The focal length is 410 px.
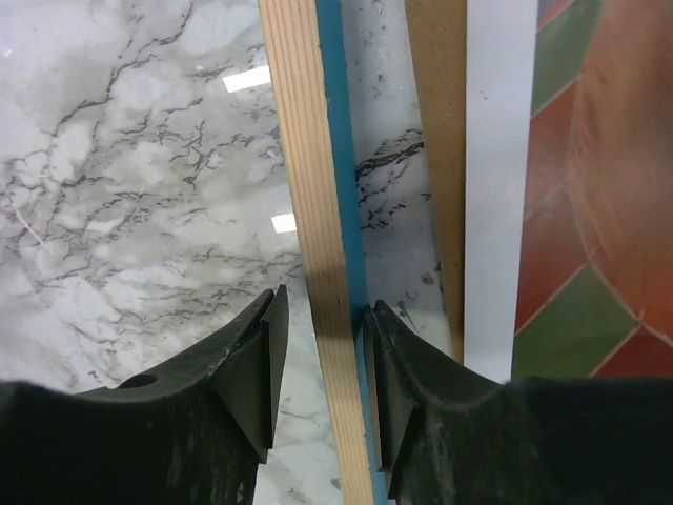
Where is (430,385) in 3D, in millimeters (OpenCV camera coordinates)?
(16, 23, 72)

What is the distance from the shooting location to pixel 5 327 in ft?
0.799

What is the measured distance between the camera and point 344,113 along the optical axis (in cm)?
12.1

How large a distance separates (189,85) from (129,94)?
0.026m

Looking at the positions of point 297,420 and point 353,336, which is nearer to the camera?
point 353,336

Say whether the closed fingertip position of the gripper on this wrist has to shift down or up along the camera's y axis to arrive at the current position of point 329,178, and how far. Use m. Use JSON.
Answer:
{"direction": "up", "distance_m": 0.042}

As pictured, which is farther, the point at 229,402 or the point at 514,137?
the point at 514,137

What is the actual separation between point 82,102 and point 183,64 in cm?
4.9

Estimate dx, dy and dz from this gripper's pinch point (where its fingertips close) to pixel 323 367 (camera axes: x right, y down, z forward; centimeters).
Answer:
(0.0, 2.3, 0.7)

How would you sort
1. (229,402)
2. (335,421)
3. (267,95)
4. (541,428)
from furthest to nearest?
(335,421), (267,95), (229,402), (541,428)

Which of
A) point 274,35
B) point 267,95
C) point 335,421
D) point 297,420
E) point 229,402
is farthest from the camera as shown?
point 297,420

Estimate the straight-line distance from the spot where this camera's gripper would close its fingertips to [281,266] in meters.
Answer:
0.026

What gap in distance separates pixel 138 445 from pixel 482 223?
105 millimetres

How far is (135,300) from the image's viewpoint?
197mm

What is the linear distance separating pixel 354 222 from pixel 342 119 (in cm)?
3.3

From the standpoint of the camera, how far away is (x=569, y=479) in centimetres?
3.0

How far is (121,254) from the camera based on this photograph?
7.26 inches

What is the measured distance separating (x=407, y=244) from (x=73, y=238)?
15.5cm

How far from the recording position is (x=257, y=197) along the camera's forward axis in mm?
150

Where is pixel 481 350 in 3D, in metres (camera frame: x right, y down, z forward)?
(0.049, 0.033, 0.144)

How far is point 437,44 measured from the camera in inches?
4.24

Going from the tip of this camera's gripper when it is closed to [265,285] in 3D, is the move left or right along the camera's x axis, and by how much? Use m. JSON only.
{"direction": "left", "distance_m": 0.024}

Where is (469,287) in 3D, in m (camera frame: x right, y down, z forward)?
(0.042, 0.011, 0.134)

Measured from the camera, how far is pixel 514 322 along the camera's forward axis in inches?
5.34

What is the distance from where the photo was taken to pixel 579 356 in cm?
13.5

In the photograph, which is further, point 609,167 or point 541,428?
point 609,167

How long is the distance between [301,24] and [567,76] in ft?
0.222
